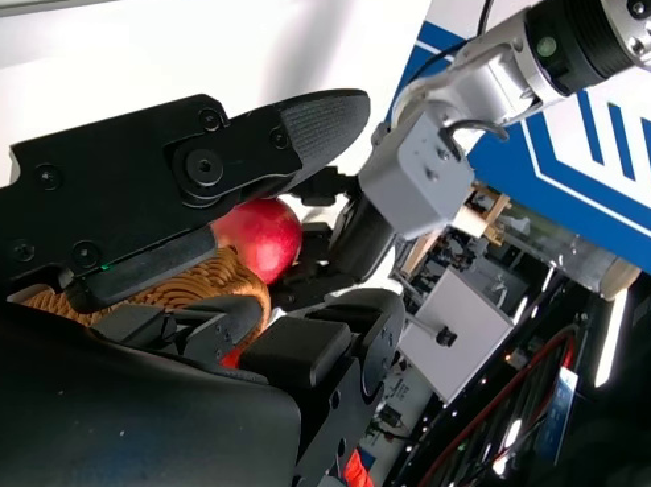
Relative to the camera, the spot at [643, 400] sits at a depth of 385.2 centimeters.
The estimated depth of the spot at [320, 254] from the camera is 41.7 centimeters.
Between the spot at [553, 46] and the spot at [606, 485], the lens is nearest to the spot at [553, 46].
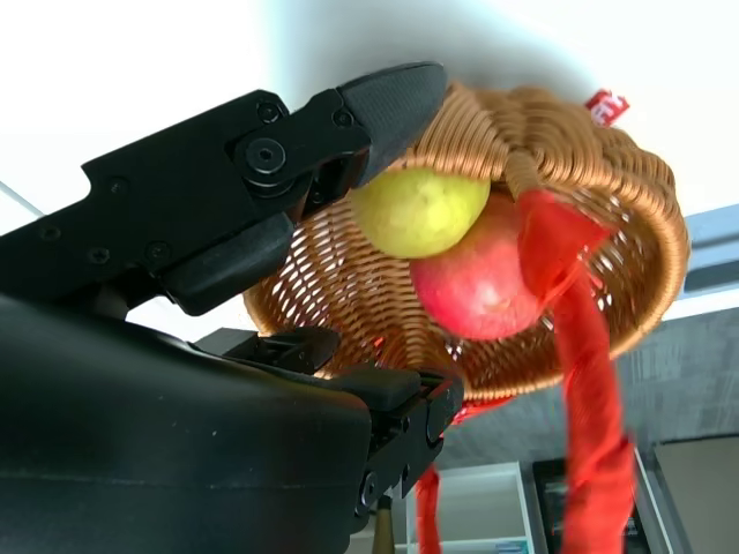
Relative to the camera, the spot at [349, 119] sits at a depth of 9.2 centimeters.
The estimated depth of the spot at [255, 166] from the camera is 8.1 centimeters.
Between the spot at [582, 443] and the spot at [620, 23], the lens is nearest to the spot at [582, 443].
